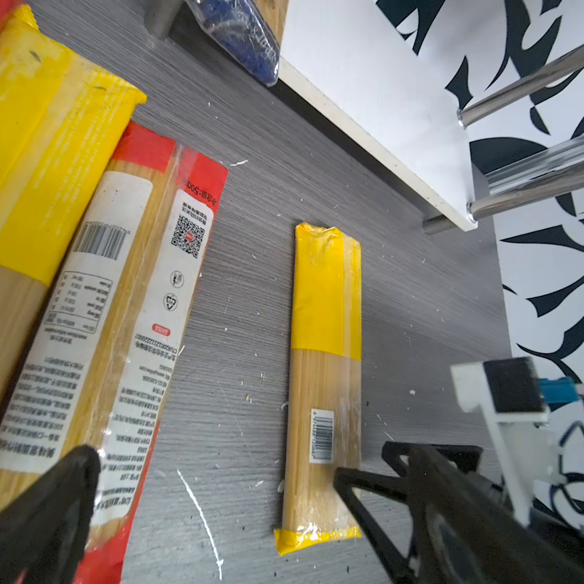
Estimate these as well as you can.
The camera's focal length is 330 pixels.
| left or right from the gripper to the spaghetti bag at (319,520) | right |
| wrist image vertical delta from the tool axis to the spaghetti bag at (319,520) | 18 centimetres down |
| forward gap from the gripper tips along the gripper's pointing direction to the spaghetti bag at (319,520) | 9 centimetres |
